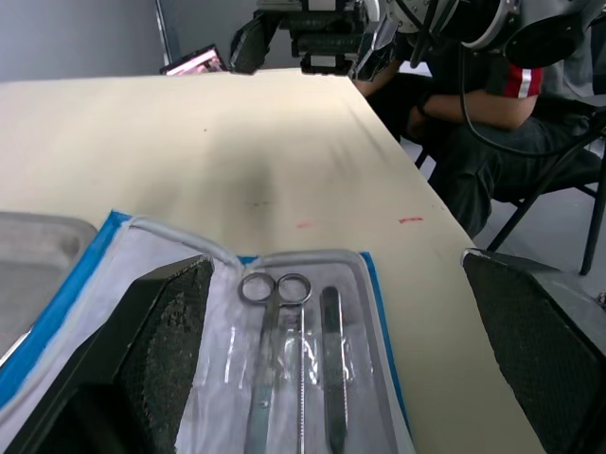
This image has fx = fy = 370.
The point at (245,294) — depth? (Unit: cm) 21.4 centimetres.
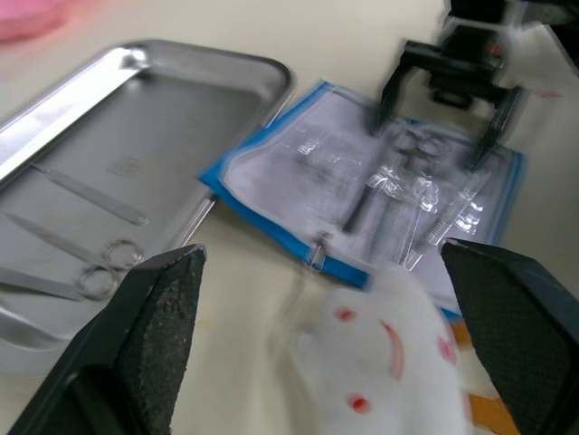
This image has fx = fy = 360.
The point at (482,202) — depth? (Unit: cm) 22.9 centimetres.
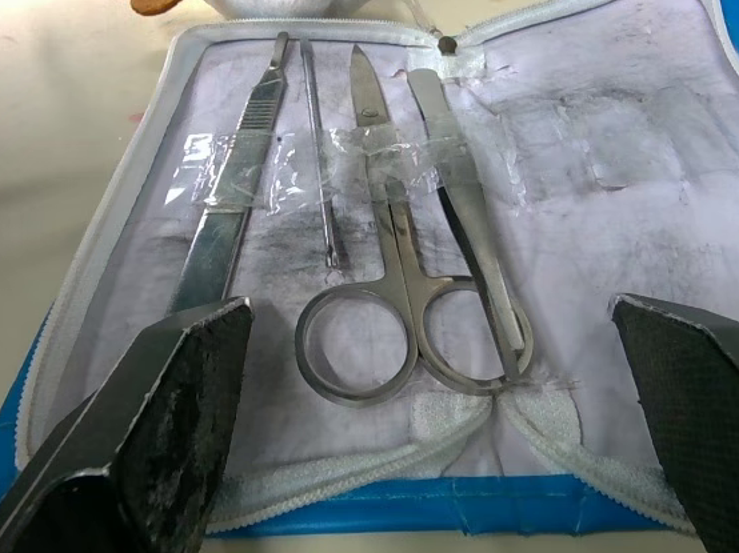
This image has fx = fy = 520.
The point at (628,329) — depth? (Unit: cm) 9.2 centimetres.
